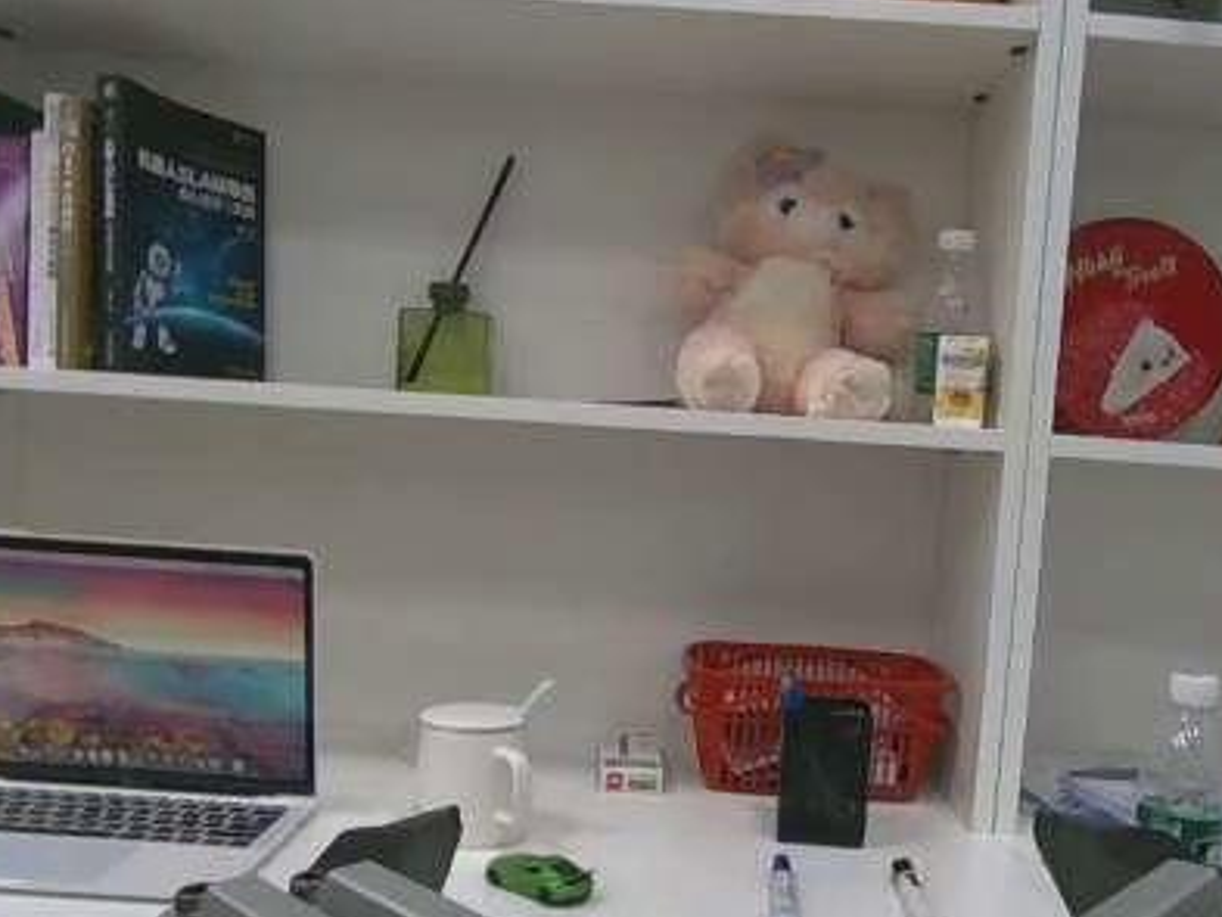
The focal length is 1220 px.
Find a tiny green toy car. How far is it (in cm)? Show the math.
Location: (542, 878)
Endpoints: (488, 875), (591, 884)
Size in pixels = √((591 - 488)² + (884 - 875)²) = 103 px
True size ≈ 7.1 cm
Distance = focal length × true size / size in pixels = 1220 × 7.1 / 103 = 84.1 cm
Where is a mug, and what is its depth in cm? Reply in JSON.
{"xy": [474, 763], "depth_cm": 88.6}
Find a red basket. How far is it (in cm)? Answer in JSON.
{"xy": [729, 697], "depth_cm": 105.9}
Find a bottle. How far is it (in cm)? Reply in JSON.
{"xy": [949, 349], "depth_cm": 100.9}
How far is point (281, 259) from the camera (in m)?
1.19
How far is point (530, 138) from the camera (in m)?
1.19
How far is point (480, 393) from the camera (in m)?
1.14
